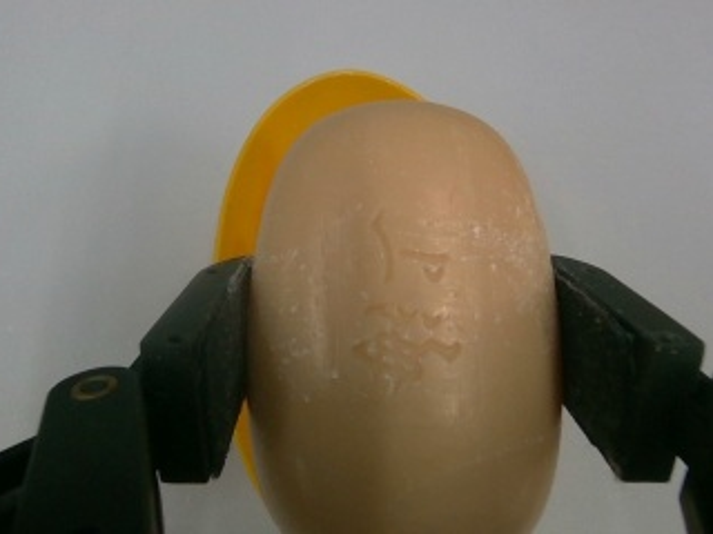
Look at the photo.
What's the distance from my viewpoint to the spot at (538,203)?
Around 7.3 in.
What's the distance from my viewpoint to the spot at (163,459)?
Around 2.7 in.
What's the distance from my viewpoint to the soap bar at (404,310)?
Around 2.9 in.
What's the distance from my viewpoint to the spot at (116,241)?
Around 6.7 in.
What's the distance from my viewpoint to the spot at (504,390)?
Around 3.0 in.
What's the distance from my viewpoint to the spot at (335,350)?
Around 2.9 in.
